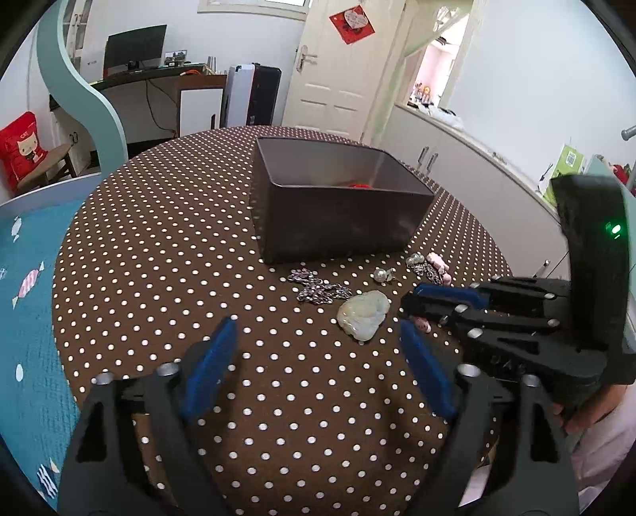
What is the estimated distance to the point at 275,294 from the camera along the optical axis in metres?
0.166

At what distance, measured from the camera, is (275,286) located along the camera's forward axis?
171 millimetres

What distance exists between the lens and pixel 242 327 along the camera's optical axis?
142 mm

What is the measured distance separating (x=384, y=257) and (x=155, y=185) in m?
0.258

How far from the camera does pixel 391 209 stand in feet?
0.604

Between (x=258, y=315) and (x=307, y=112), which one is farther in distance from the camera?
(x=307, y=112)

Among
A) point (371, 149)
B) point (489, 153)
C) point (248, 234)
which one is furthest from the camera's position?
point (489, 153)

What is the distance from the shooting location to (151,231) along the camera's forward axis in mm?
176

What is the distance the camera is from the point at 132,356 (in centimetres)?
10.5

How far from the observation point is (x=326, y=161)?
0.237 metres

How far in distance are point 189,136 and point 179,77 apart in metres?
1.170

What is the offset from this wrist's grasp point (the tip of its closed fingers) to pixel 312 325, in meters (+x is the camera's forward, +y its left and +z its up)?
(0.025, 0.003, -0.011)

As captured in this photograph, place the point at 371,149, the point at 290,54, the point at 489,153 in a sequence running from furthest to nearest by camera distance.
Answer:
1. the point at 290,54
2. the point at 489,153
3. the point at 371,149

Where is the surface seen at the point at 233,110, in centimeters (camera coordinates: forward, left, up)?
(138.0, 57.8, 99.1)

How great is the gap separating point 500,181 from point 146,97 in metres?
2.412

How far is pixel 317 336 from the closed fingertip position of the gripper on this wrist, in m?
0.026

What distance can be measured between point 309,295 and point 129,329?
0.127m

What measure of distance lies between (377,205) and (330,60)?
2143 millimetres

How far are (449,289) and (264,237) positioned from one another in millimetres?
139

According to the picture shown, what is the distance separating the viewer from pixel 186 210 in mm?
206

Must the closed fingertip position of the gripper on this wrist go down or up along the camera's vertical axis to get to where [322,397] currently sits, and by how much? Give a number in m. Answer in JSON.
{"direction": "down", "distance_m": 0.045}

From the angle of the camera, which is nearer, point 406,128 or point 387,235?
point 387,235

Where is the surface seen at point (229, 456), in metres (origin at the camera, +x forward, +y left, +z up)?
(0.085, 0.044, -0.100)

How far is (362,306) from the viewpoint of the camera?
0.163m

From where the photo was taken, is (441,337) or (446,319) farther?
(441,337)

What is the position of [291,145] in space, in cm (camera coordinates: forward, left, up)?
(21.1, 2.5, 10.4)

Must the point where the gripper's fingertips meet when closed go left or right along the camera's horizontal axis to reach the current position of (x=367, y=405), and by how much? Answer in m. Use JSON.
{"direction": "right", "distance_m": 0.029}
